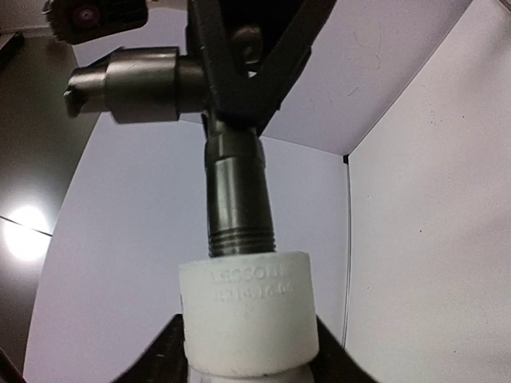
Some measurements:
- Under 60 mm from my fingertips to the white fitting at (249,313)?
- yes
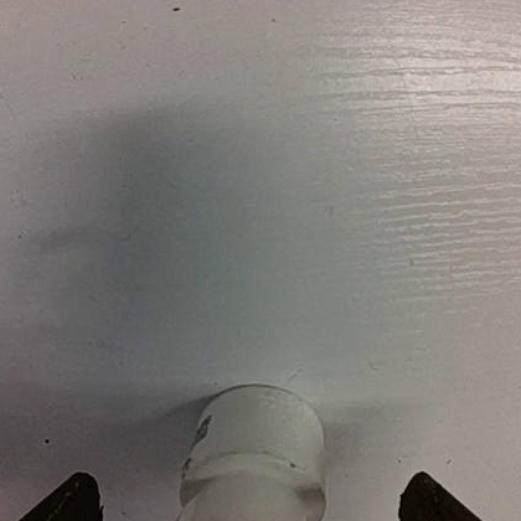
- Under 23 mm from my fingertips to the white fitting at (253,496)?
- yes
